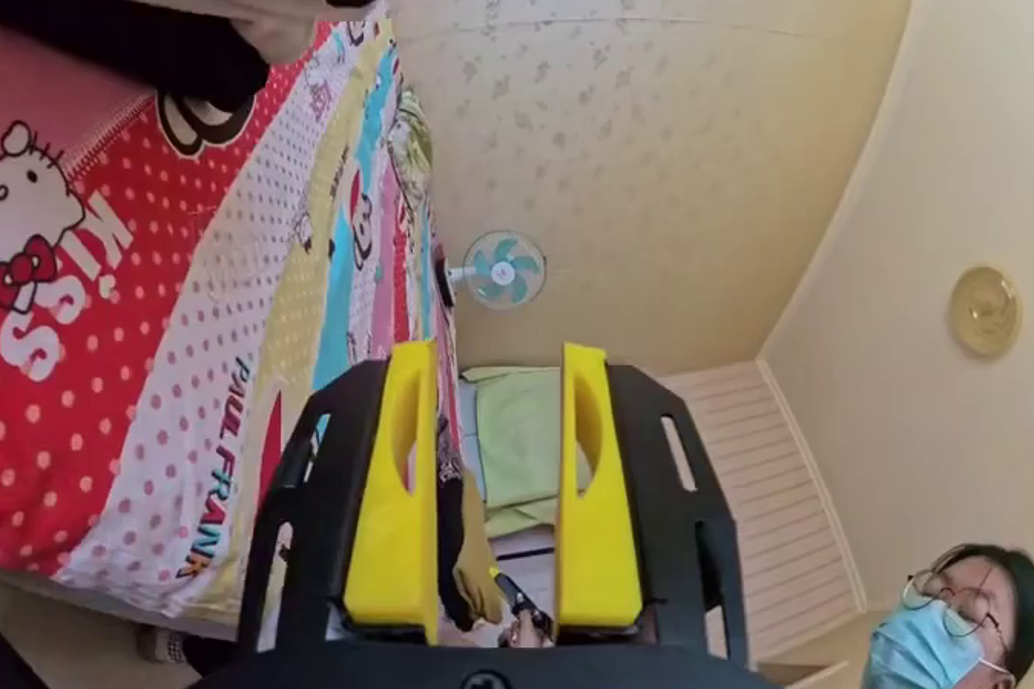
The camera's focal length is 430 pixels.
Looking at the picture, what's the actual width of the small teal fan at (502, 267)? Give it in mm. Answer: Just about 406 mm.
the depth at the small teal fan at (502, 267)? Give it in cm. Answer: It's roughly 207.0 cm from the lens.
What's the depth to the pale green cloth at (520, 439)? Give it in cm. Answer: That's 286.3 cm.
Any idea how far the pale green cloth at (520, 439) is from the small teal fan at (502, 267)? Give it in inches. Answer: They're about 49.9 in apart.
